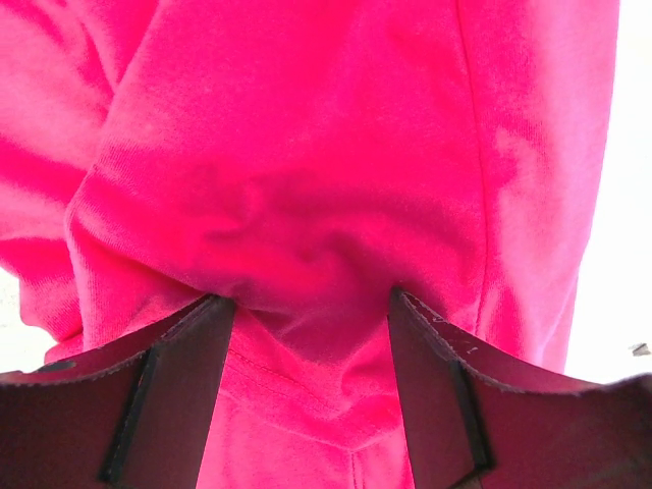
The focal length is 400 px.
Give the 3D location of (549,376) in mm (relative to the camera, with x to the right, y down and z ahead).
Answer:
(40, 23, 71)

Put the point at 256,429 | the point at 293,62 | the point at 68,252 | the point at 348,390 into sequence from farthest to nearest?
the point at 256,429 > the point at 348,390 > the point at 68,252 > the point at 293,62

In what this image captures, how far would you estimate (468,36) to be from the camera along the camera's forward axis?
4.47 inches

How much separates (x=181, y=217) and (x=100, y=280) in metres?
0.033

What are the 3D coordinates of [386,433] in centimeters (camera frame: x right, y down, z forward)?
(2.8, 8.4, 17.9)

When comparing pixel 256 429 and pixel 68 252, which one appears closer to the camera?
pixel 68 252

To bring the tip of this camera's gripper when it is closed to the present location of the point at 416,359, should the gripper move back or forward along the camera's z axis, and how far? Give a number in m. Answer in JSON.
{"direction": "back", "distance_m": 0.043}

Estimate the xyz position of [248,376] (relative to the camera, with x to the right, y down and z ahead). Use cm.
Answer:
(-3.1, 5.2, 16.1)

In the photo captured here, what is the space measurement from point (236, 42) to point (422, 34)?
0.052 m

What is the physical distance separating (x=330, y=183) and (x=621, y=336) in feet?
0.610

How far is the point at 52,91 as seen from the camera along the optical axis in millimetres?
111

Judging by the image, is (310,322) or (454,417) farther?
(310,322)

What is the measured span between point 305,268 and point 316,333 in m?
0.029

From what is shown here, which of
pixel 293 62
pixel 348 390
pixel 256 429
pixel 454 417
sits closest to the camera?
pixel 454 417

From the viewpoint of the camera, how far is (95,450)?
6.5 cm

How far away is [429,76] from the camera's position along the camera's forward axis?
0.392 feet

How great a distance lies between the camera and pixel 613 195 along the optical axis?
0.164 m

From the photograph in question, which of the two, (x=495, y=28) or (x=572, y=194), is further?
(x=572, y=194)

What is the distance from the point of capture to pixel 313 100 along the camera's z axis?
0.382 ft

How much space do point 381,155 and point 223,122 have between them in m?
0.049

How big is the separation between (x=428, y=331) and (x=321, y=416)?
0.304ft

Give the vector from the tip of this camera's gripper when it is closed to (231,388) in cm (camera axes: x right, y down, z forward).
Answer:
(-3.2, 4.1, 1.4)

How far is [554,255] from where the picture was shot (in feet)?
0.482

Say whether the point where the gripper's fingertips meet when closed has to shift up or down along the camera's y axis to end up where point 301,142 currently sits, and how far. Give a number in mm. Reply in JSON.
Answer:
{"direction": "up", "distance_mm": 49}

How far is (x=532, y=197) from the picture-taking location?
134 millimetres

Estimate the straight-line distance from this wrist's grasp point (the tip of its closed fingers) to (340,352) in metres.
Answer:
0.026

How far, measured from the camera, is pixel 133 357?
3.14 inches
